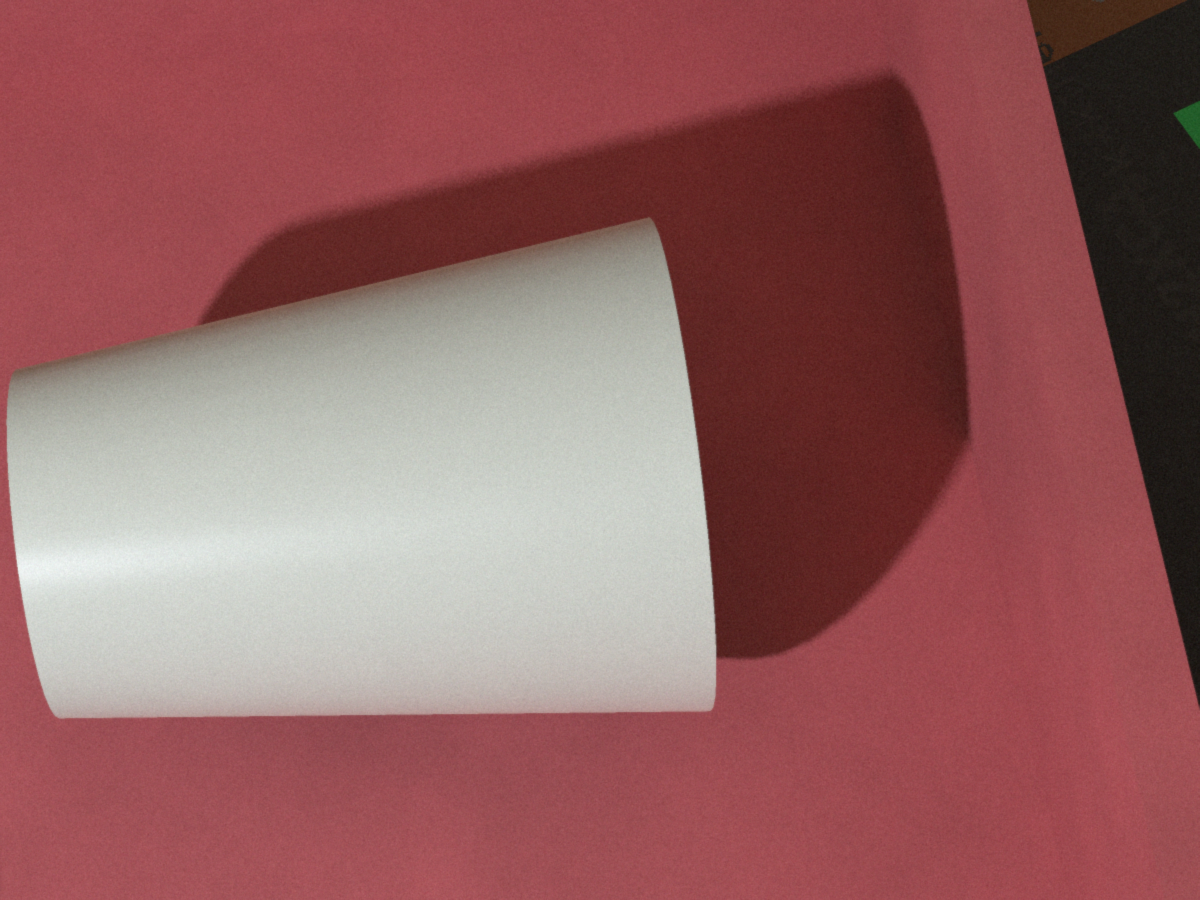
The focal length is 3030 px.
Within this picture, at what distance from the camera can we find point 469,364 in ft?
1.606

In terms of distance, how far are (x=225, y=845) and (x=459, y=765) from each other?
0.044 metres

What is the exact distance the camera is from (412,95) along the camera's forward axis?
24.06 inches

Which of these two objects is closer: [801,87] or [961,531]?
[961,531]

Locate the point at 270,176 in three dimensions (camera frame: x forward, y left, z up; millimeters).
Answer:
(603, 66, 54)

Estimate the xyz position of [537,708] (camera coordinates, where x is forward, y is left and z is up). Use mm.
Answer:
(512, 11, -44)

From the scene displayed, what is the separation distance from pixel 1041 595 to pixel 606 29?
6.47 inches

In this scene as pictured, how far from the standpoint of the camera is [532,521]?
1.587ft

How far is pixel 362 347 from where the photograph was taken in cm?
49.5

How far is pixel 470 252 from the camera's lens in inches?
23.39

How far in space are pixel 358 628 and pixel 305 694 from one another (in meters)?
0.019

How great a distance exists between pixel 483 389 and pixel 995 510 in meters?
0.117

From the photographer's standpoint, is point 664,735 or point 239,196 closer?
point 664,735

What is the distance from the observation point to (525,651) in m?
0.494

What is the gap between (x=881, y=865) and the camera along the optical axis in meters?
0.536

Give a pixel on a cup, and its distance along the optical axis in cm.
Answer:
(377, 501), 48.5 cm

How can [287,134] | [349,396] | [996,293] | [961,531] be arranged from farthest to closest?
[287,134] > [961,531] > [996,293] > [349,396]

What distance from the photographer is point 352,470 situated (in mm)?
486
